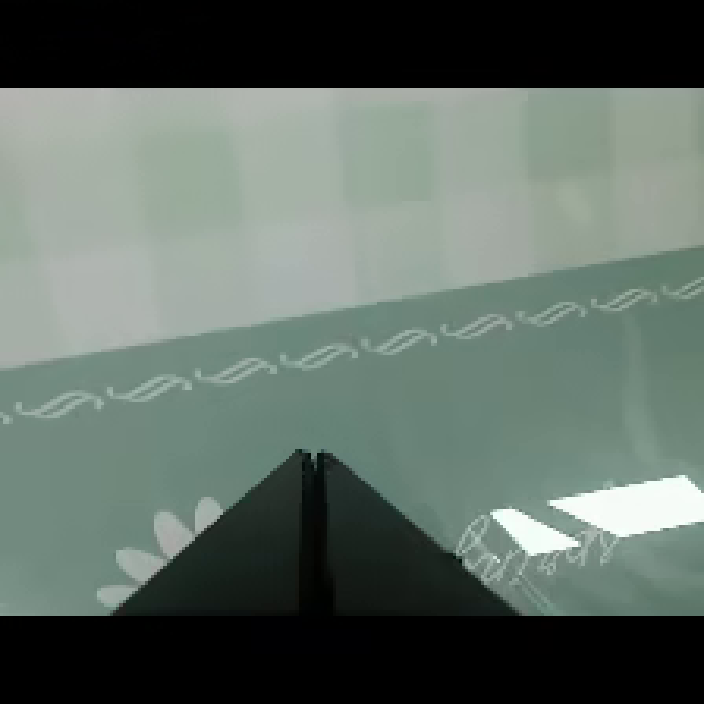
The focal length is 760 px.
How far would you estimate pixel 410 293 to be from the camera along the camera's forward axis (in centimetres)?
31.4

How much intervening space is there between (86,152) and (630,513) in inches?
11.52

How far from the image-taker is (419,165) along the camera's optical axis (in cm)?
30.0

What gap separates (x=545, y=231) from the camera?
1.048ft

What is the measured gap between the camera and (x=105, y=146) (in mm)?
273

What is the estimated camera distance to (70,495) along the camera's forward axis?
30.4 centimetres

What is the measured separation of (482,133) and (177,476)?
0.611 feet

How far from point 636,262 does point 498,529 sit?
136 mm

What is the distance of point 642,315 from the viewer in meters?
0.34

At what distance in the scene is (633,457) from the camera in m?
0.36

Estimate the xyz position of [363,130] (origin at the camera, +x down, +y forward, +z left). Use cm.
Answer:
(-9.1, 29.2, -1.3)

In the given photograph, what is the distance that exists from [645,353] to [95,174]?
9.80 inches

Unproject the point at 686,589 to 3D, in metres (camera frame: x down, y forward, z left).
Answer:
(0.115, 0.385, -0.183)

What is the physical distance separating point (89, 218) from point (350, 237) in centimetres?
10.0

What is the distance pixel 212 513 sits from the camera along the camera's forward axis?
0.32m

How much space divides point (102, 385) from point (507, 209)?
7.05 inches

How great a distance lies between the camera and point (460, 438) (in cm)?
33.6

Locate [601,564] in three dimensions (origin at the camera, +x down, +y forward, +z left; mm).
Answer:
(98, 370, -134)
